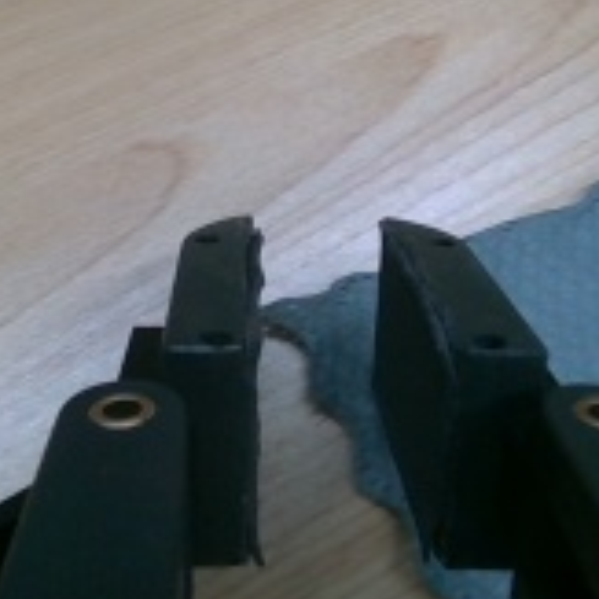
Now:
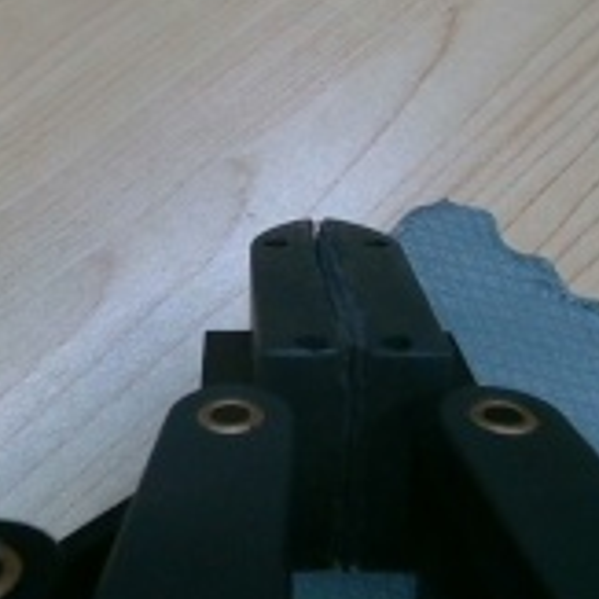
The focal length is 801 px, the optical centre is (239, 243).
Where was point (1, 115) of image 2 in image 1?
out of view
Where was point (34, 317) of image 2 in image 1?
out of view
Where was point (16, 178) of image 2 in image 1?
out of view
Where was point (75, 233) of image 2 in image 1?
out of view
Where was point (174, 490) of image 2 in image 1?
on the gripper
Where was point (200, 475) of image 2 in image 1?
on the gripper
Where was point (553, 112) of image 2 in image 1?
out of view
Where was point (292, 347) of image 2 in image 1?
on the gripper
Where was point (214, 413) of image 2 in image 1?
on the gripper
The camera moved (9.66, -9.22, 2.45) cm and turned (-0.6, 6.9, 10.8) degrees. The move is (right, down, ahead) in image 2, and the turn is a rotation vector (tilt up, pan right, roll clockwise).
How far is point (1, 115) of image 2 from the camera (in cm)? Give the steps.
In image 1: out of view, so can't triangulate
Depth ≈ 16.2 cm
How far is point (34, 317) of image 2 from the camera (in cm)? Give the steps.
In image 1: out of view, so can't triangulate
Depth ≈ 14.2 cm
